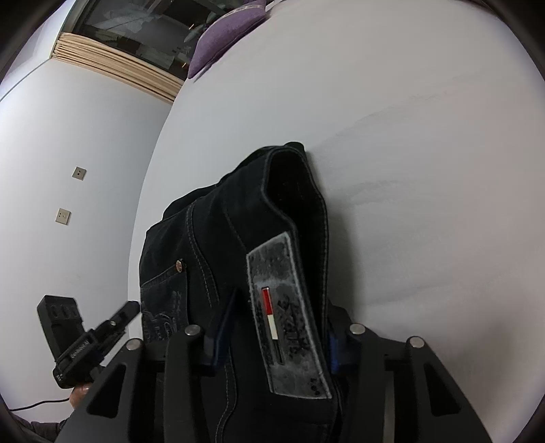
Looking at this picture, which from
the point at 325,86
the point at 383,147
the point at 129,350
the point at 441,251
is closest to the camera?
the point at 129,350

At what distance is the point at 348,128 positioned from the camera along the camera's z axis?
14.9cm

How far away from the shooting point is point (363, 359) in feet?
0.203

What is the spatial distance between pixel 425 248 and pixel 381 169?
0.061 metres

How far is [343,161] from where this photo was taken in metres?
0.146

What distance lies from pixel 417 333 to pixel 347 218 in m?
0.086

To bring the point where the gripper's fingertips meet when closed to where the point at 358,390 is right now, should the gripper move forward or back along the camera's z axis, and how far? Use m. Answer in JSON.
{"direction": "back", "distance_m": 0.082}

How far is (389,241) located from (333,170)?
0.069m

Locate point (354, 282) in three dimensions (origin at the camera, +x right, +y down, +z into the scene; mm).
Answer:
(51, 29, 119)

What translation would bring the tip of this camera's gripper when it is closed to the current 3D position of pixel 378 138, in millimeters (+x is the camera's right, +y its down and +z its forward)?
(79, -109, 1)

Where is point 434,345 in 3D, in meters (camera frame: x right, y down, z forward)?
(0.089, 0.060, 0.076)

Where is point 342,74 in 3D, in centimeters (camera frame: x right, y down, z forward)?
(7.8, -17.6, 17.0)

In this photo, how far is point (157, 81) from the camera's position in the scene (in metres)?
2.008

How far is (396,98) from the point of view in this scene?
0.409 ft

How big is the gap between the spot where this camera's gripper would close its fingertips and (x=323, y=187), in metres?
0.084

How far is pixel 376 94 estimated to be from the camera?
0.454 feet

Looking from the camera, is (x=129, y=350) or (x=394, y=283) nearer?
(x=129, y=350)

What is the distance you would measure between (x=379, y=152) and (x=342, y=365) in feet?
0.444

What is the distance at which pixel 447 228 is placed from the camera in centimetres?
8.9

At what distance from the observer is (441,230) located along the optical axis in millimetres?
91

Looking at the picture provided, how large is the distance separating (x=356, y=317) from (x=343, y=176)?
0.097 meters

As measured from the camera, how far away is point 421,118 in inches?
4.26

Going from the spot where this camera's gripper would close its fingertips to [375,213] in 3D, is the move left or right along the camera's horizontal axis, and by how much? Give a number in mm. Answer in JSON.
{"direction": "right", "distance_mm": 65}

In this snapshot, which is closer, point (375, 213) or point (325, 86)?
point (375, 213)

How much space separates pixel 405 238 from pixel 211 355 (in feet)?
0.386

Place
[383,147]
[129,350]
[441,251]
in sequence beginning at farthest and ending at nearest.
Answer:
[383,147]
[441,251]
[129,350]

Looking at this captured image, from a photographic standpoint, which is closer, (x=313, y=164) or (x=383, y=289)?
(x=383, y=289)
